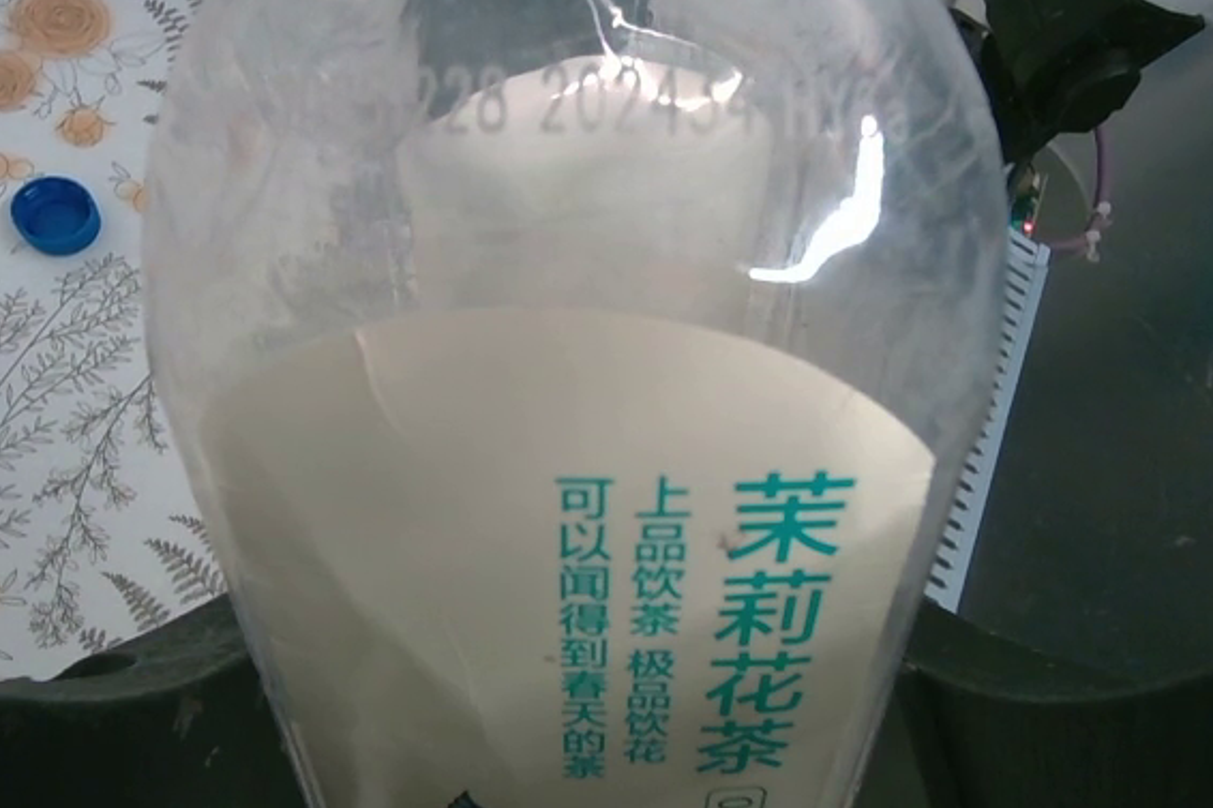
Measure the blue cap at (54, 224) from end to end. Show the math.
Real size: about 3.3 cm
Opposite edges: (54, 176), (54, 256)
Apparent size = 256 - 176 = 80 px
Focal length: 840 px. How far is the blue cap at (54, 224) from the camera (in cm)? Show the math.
Depth = focal length * real size / apparent size = 840 * 3.3 / 80 = 34.6 cm
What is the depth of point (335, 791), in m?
0.07
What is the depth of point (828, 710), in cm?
6.8
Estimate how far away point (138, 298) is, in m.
0.35
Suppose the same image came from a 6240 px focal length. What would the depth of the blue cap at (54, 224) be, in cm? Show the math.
Depth = focal length * real size / apparent size = 6240 * 3.3 / 80 = 257.4 cm
